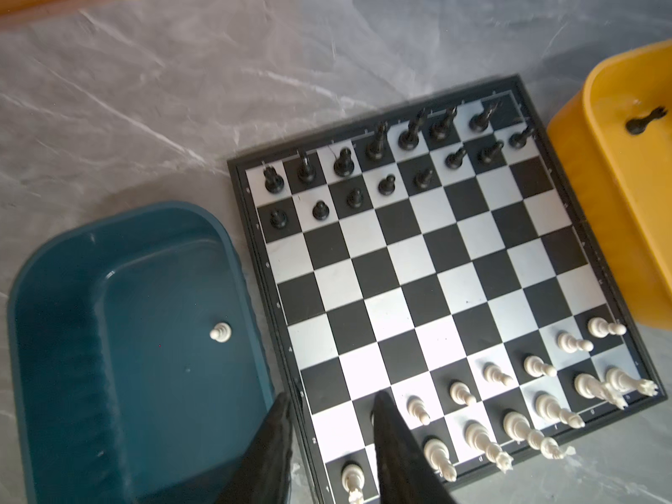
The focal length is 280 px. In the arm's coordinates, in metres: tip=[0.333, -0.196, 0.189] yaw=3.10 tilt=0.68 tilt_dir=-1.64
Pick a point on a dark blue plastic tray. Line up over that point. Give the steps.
Dark blue plastic tray: at (136, 305)
Spot straight below the gripper: (325, 351)
Error right in the picture ≈ -0.177 m
Error up in the picture ≈ 0.038 m
Picture right, in the arm's axes = (cos(yaw), sin(yaw)) = (cos(3.10), sin(3.10)) = (-0.999, 0.042)
Picture up, in the arm's axes = (-sin(yaw), cos(yaw)) = (-0.042, -0.999)
Move = error right * picture right + error up * picture up = -0.177 * (-0.999, 0.042) + 0.038 * (-0.042, -0.999) = (0.175, -0.045) m
New position = tip + move = (0.333, -0.196) + (0.175, -0.045) = (0.508, -0.241) m
Distance to move = sqrt(0.175^2 + (-0.045)^2) = 0.181 m
Lined up to begin with (within 0.02 m)? 0.181 >= 0.02, so no
